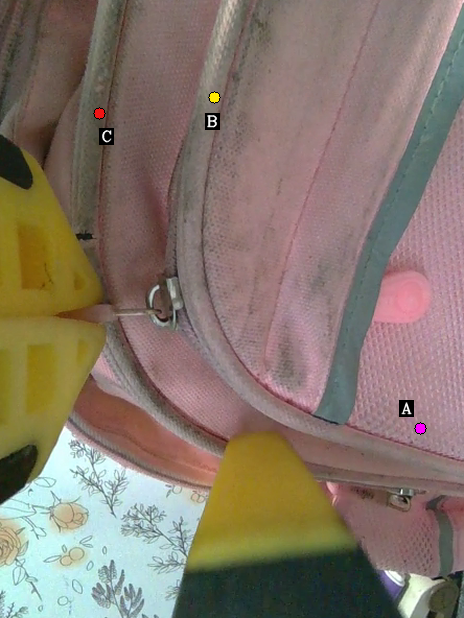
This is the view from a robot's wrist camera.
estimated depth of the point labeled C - 8.5 cm.
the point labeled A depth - 10.5 cm.
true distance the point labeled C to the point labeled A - 10.7 cm.
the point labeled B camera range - 7.7 cm.
